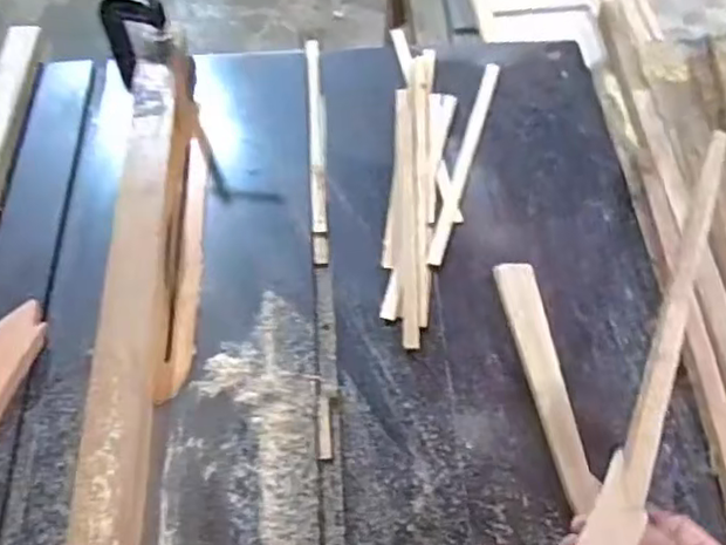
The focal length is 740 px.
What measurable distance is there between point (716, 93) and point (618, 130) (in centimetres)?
10.5

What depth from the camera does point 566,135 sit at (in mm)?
847

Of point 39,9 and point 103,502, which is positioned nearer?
point 103,502

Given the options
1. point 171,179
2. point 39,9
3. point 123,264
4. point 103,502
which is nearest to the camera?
point 103,502

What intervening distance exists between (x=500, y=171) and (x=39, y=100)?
536 mm

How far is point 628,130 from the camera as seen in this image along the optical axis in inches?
33.84

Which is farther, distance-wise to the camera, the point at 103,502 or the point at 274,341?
the point at 274,341

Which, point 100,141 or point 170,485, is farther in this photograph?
point 100,141

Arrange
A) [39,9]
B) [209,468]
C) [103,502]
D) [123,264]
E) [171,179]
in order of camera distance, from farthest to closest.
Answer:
[39,9]
[171,179]
[123,264]
[209,468]
[103,502]

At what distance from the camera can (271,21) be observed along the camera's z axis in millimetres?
2339

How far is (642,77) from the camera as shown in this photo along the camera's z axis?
897 mm

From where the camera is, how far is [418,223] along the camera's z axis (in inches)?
30.38

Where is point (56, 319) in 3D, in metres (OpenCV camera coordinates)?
(-0.298, 0.046, 0.714)

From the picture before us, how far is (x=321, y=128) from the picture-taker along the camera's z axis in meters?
0.867

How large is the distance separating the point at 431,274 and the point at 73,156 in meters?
0.424

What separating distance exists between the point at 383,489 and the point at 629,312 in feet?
0.953

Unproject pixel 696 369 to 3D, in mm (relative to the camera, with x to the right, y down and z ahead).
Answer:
(293, 86, 660)

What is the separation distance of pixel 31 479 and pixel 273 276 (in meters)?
0.286

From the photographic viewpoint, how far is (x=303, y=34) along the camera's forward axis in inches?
90.52

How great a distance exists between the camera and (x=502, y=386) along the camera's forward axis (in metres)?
0.674

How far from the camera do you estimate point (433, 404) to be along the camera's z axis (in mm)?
660

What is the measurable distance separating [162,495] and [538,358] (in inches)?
13.69

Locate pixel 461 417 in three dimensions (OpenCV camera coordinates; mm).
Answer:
(87, 129, 655)
